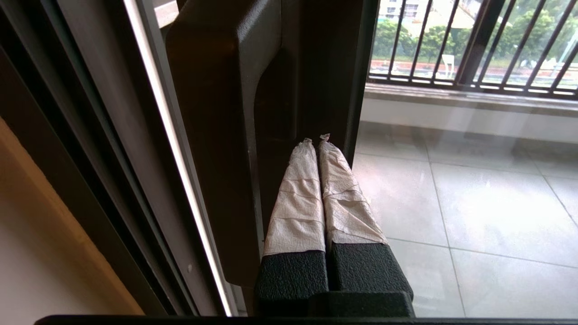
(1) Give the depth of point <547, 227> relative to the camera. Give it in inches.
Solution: It's 54.1 inches away.
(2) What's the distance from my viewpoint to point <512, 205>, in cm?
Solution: It's about 147.9 centimetres away.
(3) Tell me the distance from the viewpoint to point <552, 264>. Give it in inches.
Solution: I'd say 48.5 inches.
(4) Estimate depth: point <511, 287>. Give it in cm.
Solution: Approximately 116.1 centimetres.
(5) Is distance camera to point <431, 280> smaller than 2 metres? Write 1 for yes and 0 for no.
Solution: 1
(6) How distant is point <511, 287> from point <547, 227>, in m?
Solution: Just about 0.442 metres.
